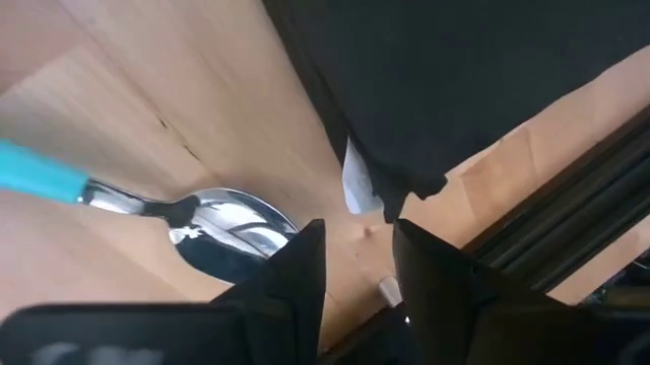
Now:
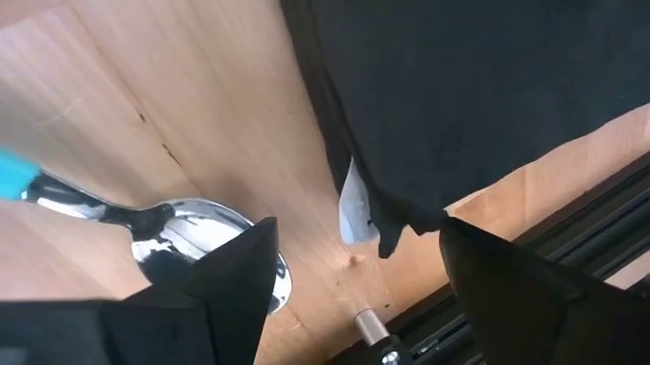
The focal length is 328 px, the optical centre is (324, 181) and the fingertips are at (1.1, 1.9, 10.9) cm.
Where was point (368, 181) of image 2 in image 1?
[366, 156]
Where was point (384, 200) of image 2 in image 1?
[384, 171]
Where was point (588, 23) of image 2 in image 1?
out of view
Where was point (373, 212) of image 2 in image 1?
[375, 184]
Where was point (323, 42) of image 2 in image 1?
[307, 33]
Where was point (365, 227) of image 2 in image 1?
[369, 199]
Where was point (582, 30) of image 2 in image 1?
out of view
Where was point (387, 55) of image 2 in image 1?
[369, 37]
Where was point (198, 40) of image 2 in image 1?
[198, 47]
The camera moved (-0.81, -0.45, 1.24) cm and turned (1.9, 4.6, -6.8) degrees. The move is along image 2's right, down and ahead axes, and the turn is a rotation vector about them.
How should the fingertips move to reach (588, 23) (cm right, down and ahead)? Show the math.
In image 1: out of view, so can't triangulate
Depth ≈ 13.0 cm
Right of the camera ≈ 10.6 cm
Down from the camera ≈ -6.4 cm
Offset = (right, down, depth) − fingertips = (10.6, -6.4, 13.0) − (1.1, 1.9, 10.9) = (9.5, -8.3, 2.1) cm
Between the fingers? no
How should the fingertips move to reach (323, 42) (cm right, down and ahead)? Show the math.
In image 1: (307, 33)
Lens distortion: small
Without the rotation = (307, 33) rotated by (-1.9, -4.6, 6.8) degrees = (298, 43)
Disparity in x = 298 − 323 = -25 px
Pixels from centre = 298 − 324 = -26 px
Depth = (focal length × move right − pixels from centre × move ahead) ÷ disparity = (328 × (-0.81) − (-26) × 1.24) ÷ (-25) = (-265.68 − (-32.24)) ÷ (-25) = -233.44 ÷ (-25) = 9.3 cm
Right of the camera = (x − centre x) × depth ÷ focal length = (323 − 324) × 9.3 ÷ 328 = 0.0 cm
Down from the camera = (y − centre y) × depth ÷ focal length = (42 − 181) × 9.3 ÷ 328 = -3.9 cm
Offset = (right, down, depth) − fingertips = (0.0, -3.9, 9.3) − (1.1, 1.9, 10.9) = (-1.1, -5.8, -1.6) cm
Between the fingers? no
